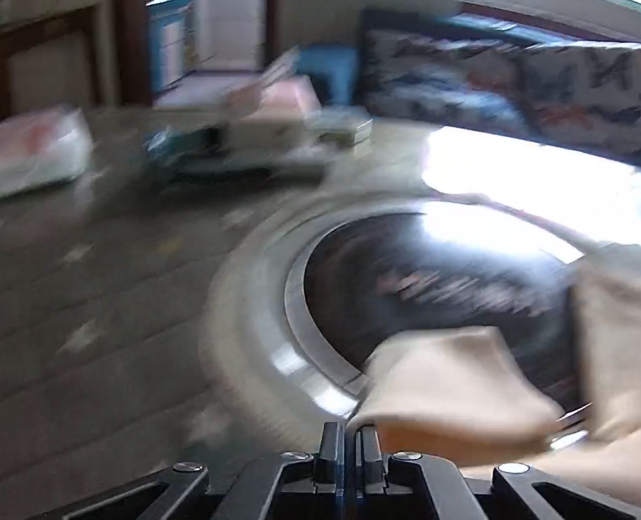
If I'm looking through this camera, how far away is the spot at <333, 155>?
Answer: That's 505 millimeters.
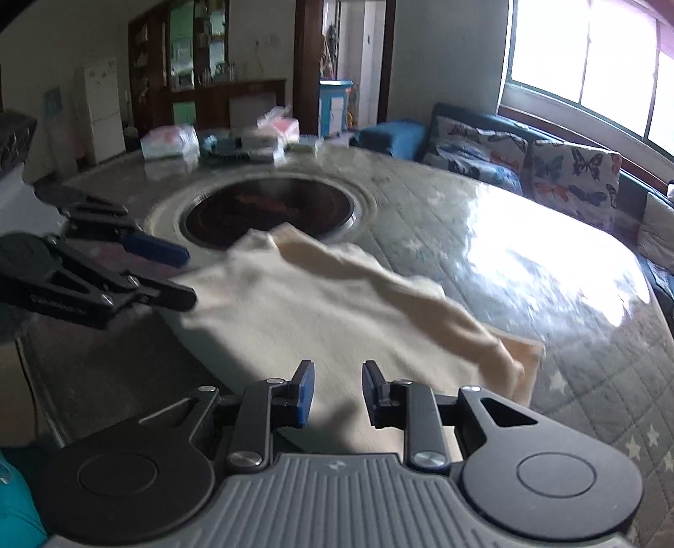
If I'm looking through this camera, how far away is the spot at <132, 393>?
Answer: That's 178 millimeters.
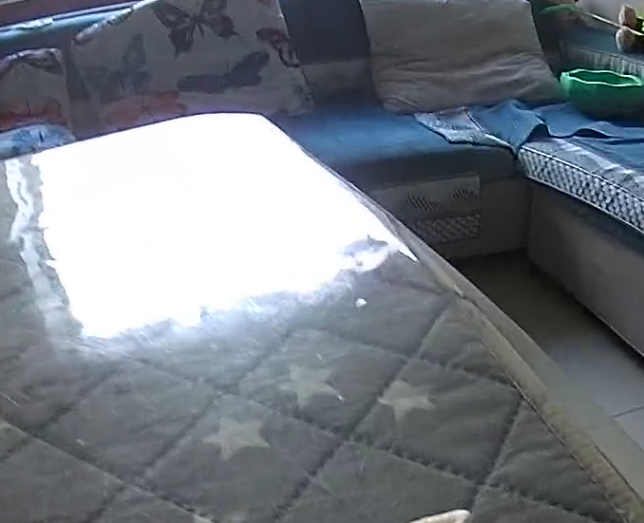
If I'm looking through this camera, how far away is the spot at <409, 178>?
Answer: That's 1668 millimeters.
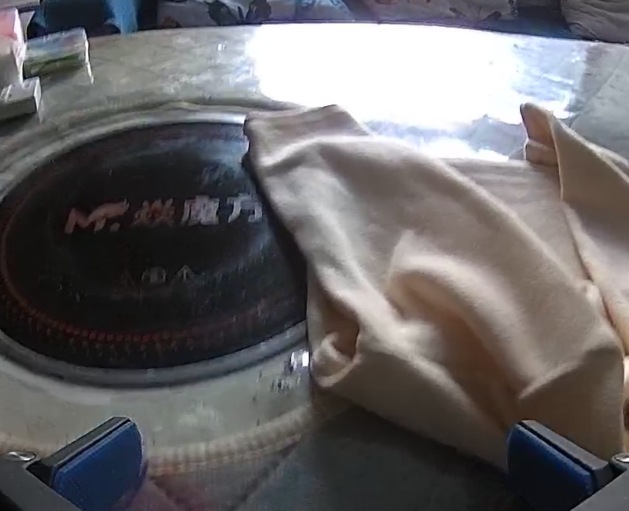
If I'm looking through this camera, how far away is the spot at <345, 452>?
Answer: That's 197 millimeters.
